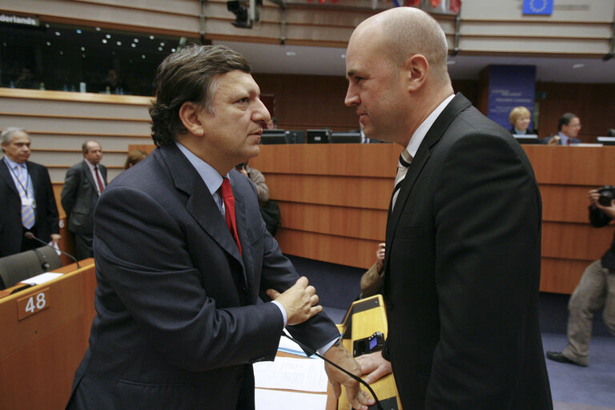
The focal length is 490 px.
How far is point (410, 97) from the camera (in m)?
1.269
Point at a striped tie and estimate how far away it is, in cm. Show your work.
Location: (25, 196)
Edge pixels: (20, 166), (29, 228)
Size in the image = √((29 - 20)² + (228 - 166)²) = 63 px
Real size ≈ 40.8 cm
Distance from the camera = focal length × real size / size in the image = 490 × 40.8 / 63 = 317.3 cm
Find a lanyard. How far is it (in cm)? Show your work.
Location: (18, 178)
Edge pixels: (5, 159), (29, 197)
Size in the image = √((29 - 5)² + (197 - 159)²) = 45 px
Real size ≈ 29.4 cm
Distance from the camera = focal length × real size / size in the image = 490 × 29.4 / 45 = 320.1 cm
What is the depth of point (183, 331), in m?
1.183
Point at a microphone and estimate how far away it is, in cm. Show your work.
Location: (33, 237)
Edge pixels: (24, 233), (80, 267)
Size in the image = √((80 - 24)² + (267 - 233)²) = 66 px
Real size ≈ 35.6 cm
Distance from the camera = focal length × real size / size in the image = 490 × 35.6 / 66 = 264.3 cm
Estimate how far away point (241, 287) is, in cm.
133.7
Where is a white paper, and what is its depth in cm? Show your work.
Location: (291, 374)
Edge pixels: (254, 372), (326, 375)
Size in the image = √((326 - 254)² + (375 - 372)²) = 72 px
Real size ≈ 24.3 cm
Distance from the camera = focal length × real size / size in the image = 490 × 24.3 / 72 = 165.4 cm
